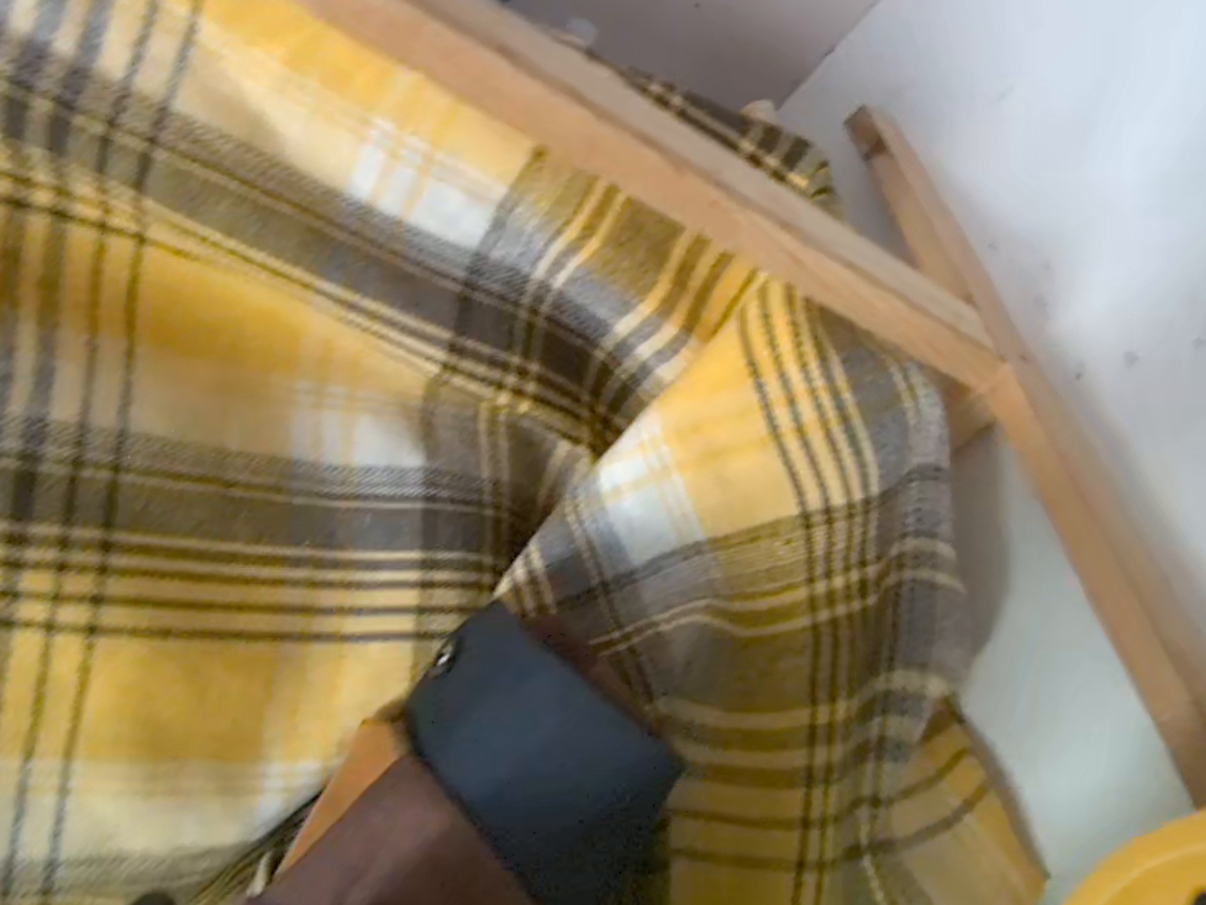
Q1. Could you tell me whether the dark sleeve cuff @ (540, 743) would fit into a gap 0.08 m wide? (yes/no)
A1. yes

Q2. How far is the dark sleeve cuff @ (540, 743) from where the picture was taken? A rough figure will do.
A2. 0.27 m

